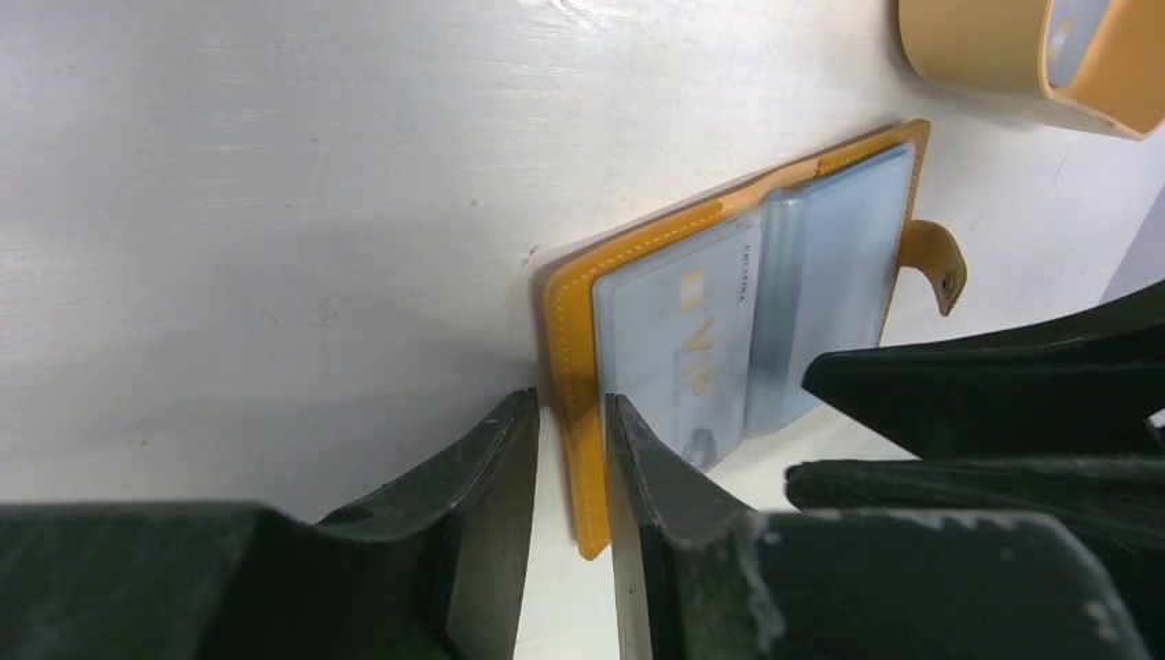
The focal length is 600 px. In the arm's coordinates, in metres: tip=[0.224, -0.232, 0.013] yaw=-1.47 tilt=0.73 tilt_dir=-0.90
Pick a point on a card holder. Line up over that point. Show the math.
Card holder: pixel (782, 193)
Where the gripper would land: (567, 399)
Offset right in the image ≈ 0.076 m
Offset up in the image ≈ 0.040 m
Image right, in the arm's axes = (cos(yaw), sin(yaw)) = (cos(-1.47), sin(-1.47)) = (0.101, -0.995)
Image up, in the arm's axes = (-sin(yaw), cos(yaw)) = (0.995, 0.101)
Move = offset right · image right + offset up · image up = 0.076 · (0.101, -0.995) + 0.040 · (0.995, 0.101) = (0.047, -0.072) m
Target = tip + move = (0.224, -0.232) + (0.047, -0.072) = (0.271, -0.304) m
Distance to move = √(0.047² + (-0.072)²) = 0.086 m
Already lined up (within 0.02 m)? 0.086 ≥ 0.02, so no
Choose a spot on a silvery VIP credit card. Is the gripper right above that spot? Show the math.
Silvery VIP credit card: pixel (677, 299)
Where the gripper would land: (567, 399)
Offset right in the image ≈ 0.034 m
Offset up in the image ≈ 0.019 m
Image right, in the arm's axes = (cos(yaw), sin(yaw)) = (cos(-1.47), sin(-1.47)) = (0.101, -0.995)
Image up, in the arm's axes = (-sin(yaw), cos(yaw)) = (0.995, 0.101)
Move = offset right · image right + offset up · image up = 0.034 · (0.101, -0.995) + 0.019 · (0.995, 0.101) = (0.022, -0.032) m
Target = tip + move = (0.224, -0.232) + (0.022, -0.032) = (0.246, -0.264) m
Distance to move = √(0.022² + (-0.032)²) = 0.039 m
Lined up (within 0.02 m)? 0.039 ≥ 0.02, so no
